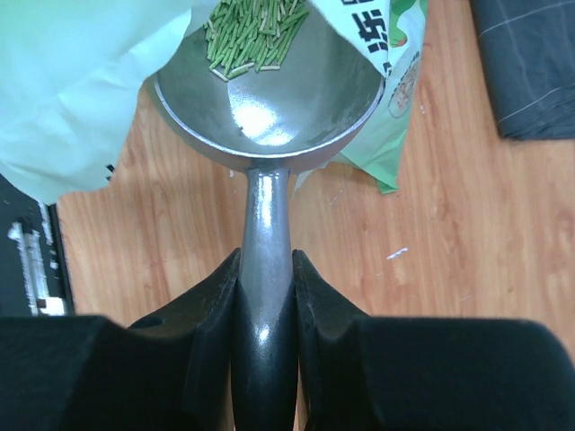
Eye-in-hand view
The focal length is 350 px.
Question: What's the range from the camera to point x=349, y=256? Answer in mm. Digits only.
Answer: 341

Question: Give the depth of point x=148, y=342 relative to the camera. Answer in mm. Digits only.
Answer: 44

Question: In terms of depth, which comes first from the camera: point x=220, y=325 or point x=323, y=259?
Answer: point x=220, y=325

